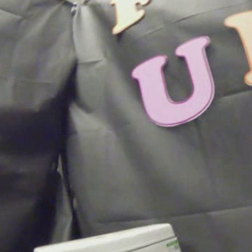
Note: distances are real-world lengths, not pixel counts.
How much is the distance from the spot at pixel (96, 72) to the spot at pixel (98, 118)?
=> approx. 0.227 meters
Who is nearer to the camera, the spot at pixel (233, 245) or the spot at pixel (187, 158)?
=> the spot at pixel (233, 245)
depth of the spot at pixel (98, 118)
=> approx. 1.008 meters
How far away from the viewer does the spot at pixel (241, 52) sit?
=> approx. 0.680 meters
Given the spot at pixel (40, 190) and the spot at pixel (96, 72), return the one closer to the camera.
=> the spot at pixel (40, 190)
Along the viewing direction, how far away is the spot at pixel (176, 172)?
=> approx. 0.761 meters
